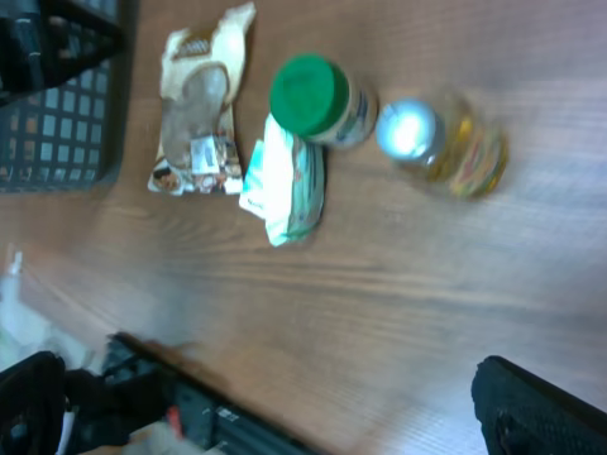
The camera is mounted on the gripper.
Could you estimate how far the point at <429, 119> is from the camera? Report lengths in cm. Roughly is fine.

20

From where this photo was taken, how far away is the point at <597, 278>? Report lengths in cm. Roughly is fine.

30

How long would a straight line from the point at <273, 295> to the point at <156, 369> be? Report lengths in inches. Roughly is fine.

8

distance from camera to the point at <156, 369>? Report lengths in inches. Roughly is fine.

21

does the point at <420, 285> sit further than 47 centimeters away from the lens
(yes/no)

No.

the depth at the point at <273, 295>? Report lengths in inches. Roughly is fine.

18

